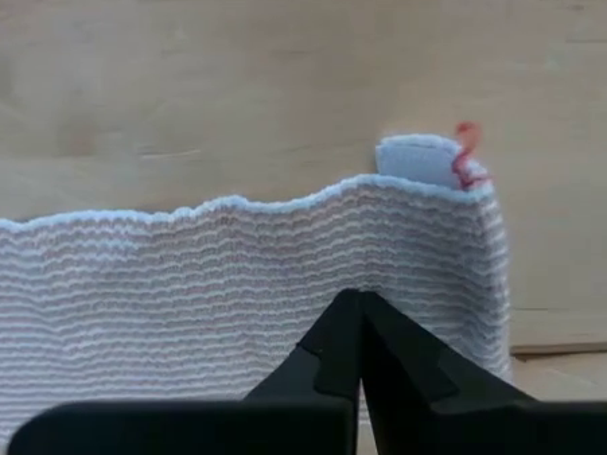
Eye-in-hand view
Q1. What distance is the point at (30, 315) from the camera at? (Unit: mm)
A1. 115 mm

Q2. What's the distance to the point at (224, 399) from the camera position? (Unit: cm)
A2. 12.2 cm

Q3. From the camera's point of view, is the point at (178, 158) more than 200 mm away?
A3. nope

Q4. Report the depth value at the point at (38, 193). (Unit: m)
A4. 0.101 m

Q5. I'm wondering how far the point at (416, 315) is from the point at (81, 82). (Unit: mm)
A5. 90 mm

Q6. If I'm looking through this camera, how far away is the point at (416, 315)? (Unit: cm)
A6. 10.4 cm

